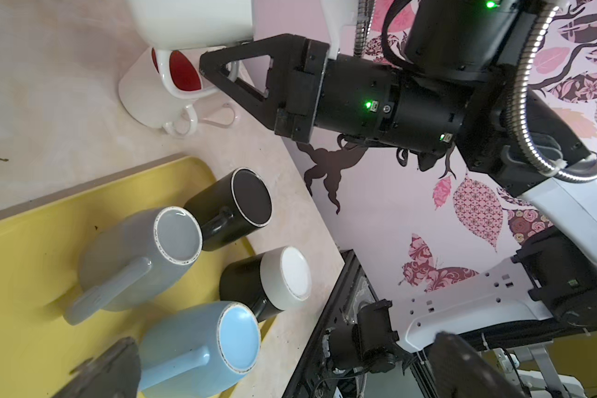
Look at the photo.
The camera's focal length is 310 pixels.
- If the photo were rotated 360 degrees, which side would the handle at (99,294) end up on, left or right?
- left
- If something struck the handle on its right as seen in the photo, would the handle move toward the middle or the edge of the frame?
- the edge
